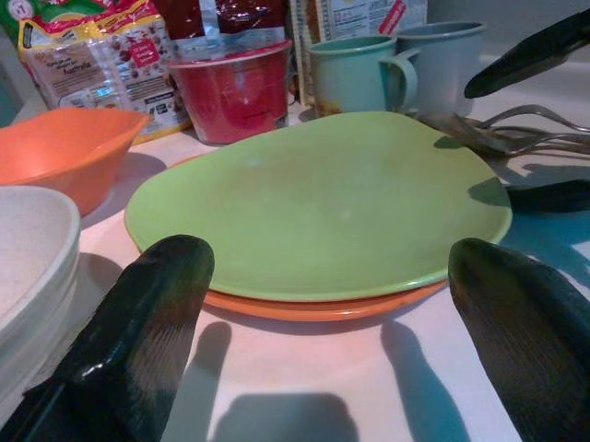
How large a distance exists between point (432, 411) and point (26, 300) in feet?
0.42

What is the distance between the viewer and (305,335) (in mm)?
158

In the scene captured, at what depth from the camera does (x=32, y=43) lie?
0.36 meters

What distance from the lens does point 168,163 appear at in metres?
0.36

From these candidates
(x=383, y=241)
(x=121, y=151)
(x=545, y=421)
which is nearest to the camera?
(x=545, y=421)

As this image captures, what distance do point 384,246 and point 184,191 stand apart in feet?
0.45

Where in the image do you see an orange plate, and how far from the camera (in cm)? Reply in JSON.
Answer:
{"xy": [323, 306], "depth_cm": 14.3}

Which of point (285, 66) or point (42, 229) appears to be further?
point (285, 66)

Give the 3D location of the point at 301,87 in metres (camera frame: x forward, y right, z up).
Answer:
(0.460, 0.006, 0.164)

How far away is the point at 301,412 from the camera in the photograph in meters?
0.13

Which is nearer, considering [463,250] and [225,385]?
[463,250]

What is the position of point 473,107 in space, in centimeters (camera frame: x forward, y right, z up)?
(37.3, 17.6, 11.5)

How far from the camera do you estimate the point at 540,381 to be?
0.07m

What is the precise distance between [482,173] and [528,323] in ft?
0.52

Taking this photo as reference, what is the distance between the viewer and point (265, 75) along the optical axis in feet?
1.16

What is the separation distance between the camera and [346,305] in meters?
0.14

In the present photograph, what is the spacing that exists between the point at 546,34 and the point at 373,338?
0.565ft

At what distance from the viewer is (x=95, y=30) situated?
380 mm
